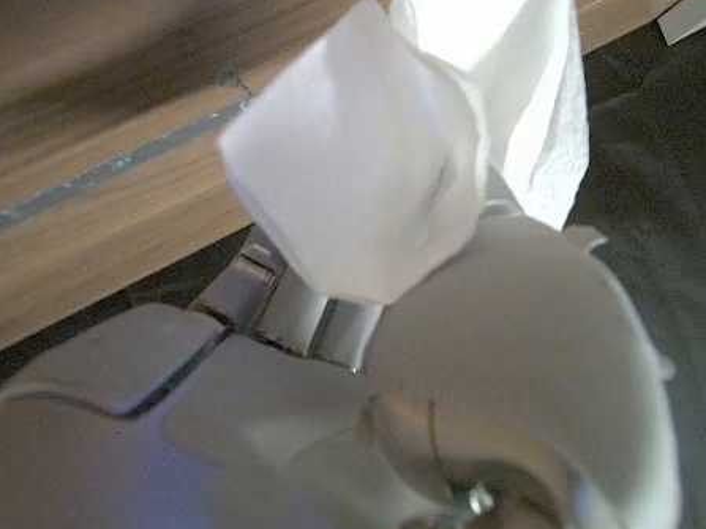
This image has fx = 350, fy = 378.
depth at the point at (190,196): 290 mm
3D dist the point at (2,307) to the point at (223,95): 281 mm
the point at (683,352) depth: 502 mm
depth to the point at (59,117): 155 mm
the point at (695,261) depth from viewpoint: 506 mm
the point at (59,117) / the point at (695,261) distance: 721 mm
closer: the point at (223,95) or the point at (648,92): the point at (223,95)
